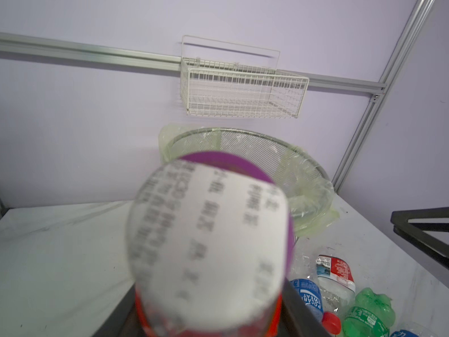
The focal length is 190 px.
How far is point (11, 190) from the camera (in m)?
0.538
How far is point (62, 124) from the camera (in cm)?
49.1
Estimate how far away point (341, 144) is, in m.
0.766
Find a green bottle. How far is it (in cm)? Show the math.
Location: (369, 319)
Opposite edges: (347, 313), (395, 313)
Size in the image = 395 - 347 = 48 px
Actual size ≈ 9.2 cm
Depth = focal length * actual size / size in the image = 190 * 9.2 / 48 = 36.4 cm
